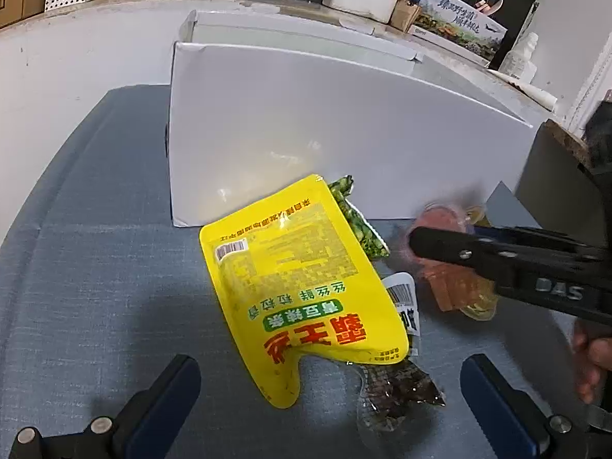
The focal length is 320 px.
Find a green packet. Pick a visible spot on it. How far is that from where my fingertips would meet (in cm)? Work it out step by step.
Where the fingertips would meet: pixel (332, 347), depth ≈ 13.1 cm
Green packet: pixel (364, 233), depth ≈ 20.3 cm
Ahead = object depth − fingertip depth = 20.3 − 13.1 = 7.2 cm
Right of the fingertips ≈ 2.1 cm
Down from the fingertips ≈ -5.5 cm
Total distance = √(ahead² + right² + down²) = √(7.2² + 2.1² + (-5.5)²) = 9.3 cm
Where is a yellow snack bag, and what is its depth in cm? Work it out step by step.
Position in the image: (298, 290)
Opposite edges: (229, 329), (369, 261)
Span in pixels = √((369 − 229)² + (329 − 261)²) = 156 px
Physical span ≈ 8.4 cm
Depth = focal length × physical span ÷ span in pixels = 320 × 8.4 ÷ 156 = 17.2 cm
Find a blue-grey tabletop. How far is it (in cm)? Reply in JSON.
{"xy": [107, 321], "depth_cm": 13.6}
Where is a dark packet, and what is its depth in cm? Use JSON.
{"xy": [401, 388], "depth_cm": 15.3}
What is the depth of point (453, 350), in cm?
19.2
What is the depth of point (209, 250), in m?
0.19
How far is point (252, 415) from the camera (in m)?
0.13
